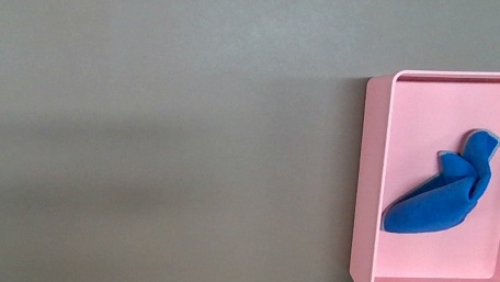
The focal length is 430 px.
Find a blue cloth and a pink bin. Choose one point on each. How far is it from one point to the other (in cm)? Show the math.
Blue cloth: at (440, 203), depth ≈ 56.1 cm
Pink bin: at (476, 271), depth ≈ 64.8 cm
Offset in the image plane ≈ 15.8 cm
Depth offset = 64.8 - 56.1 = 8.7 cm
Total distance = sqrt(offset in the image plane^2 + depth offset^2) = sqrt(15.8^2 + 8.7^2) = 18.0 cm
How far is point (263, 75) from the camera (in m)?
0.593
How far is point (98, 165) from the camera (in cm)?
62.2
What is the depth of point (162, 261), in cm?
65.1
